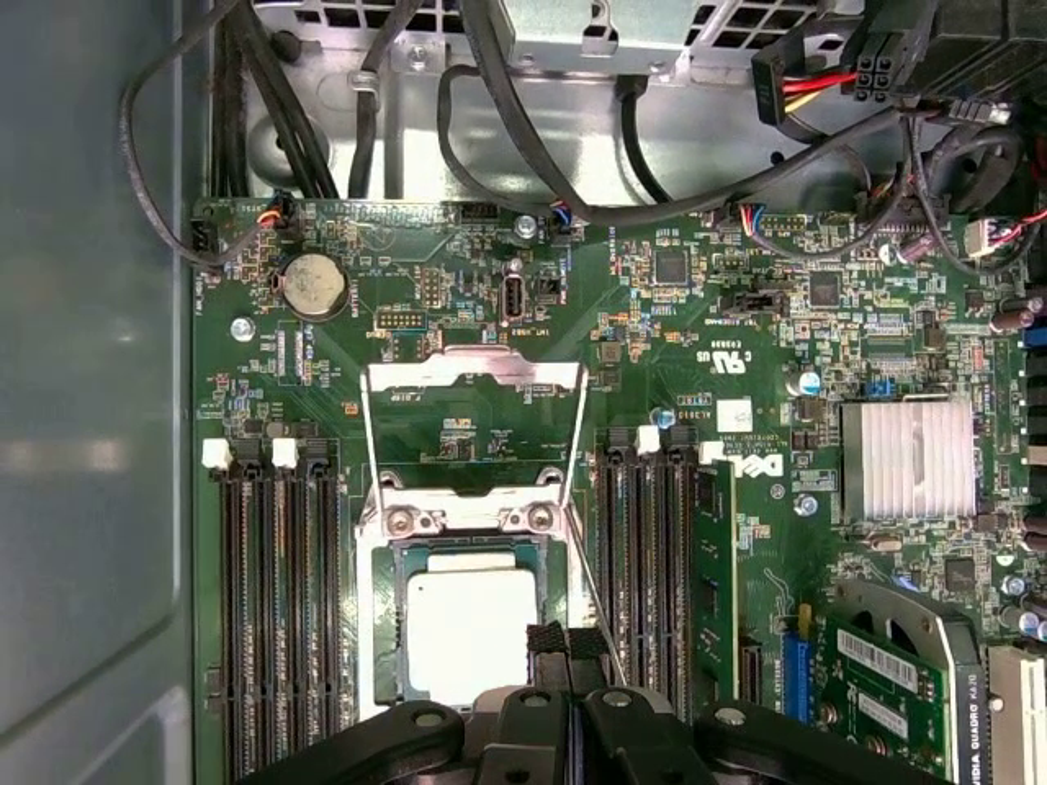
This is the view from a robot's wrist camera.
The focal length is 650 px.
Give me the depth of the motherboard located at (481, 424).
221 millimeters.
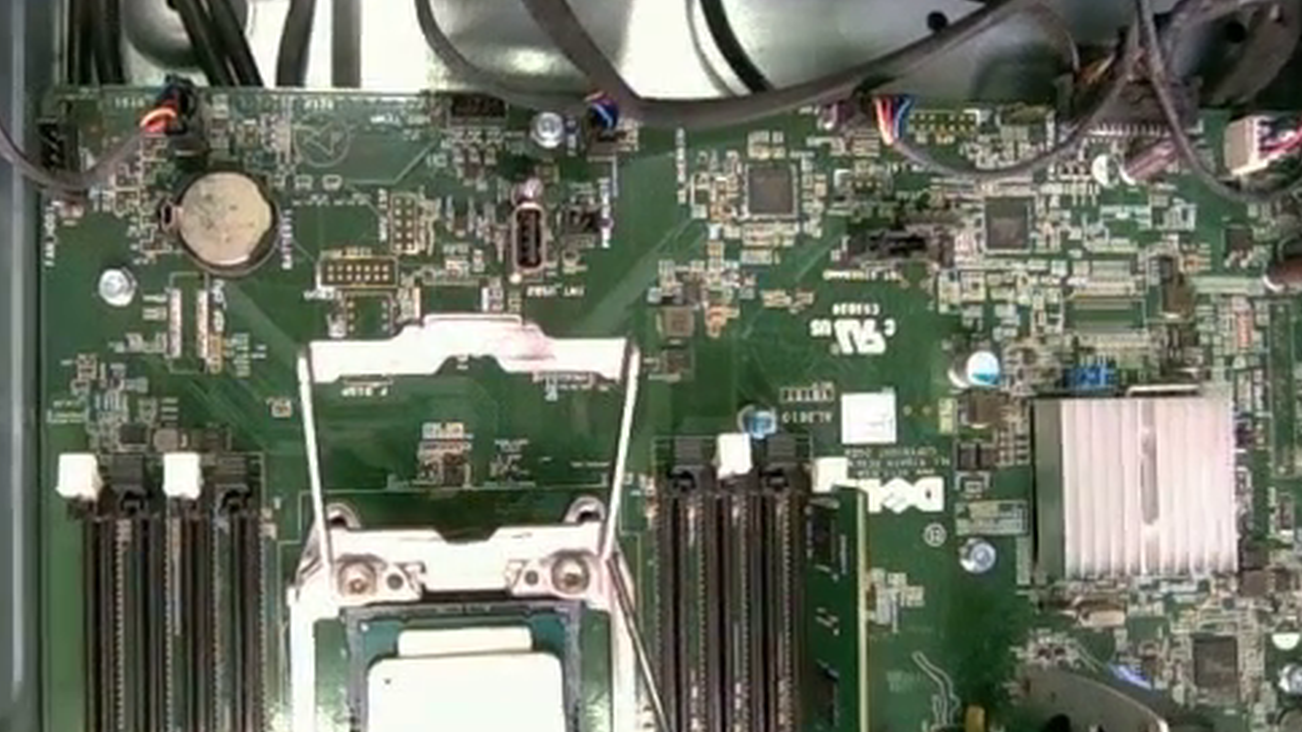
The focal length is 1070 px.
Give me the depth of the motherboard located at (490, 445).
238 millimeters.
